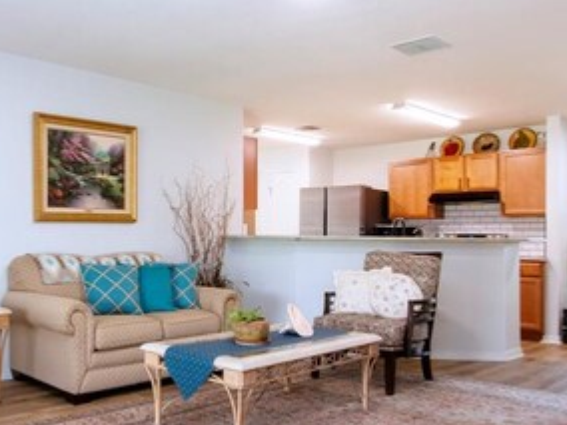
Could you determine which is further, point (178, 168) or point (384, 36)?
point (178, 168)

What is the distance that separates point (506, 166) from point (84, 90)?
4929mm

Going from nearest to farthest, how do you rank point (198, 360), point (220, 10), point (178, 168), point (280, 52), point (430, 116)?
point (198, 360) → point (220, 10) → point (280, 52) → point (178, 168) → point (430, 116)

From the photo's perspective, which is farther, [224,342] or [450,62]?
[450,62]

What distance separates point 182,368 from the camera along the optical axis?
3.07 meters

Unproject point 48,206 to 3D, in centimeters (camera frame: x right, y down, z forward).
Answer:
(-181, -5, 458)

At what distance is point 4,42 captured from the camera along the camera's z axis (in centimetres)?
411

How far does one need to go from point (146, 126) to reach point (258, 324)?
2652 millimetres

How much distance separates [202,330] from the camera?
14.5 feet

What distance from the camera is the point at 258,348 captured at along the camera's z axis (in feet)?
11.1

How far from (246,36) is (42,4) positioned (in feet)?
4.47

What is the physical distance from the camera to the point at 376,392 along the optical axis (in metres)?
4.47

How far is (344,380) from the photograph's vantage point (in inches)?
188

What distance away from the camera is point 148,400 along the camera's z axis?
3.88 metres

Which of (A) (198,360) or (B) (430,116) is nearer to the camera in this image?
(A) (198,360)

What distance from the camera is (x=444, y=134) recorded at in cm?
844

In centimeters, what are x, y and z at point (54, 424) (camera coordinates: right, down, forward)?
(-127, 118, 328)

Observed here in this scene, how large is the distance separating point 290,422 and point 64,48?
9.64 feet

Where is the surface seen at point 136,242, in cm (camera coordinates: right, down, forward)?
(-129, 26, 533)

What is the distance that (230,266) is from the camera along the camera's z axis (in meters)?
6.26

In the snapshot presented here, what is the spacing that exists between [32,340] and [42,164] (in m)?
1.36

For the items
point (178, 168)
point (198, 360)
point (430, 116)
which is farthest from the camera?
point (430, 116)

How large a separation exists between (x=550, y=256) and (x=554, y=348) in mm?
1047
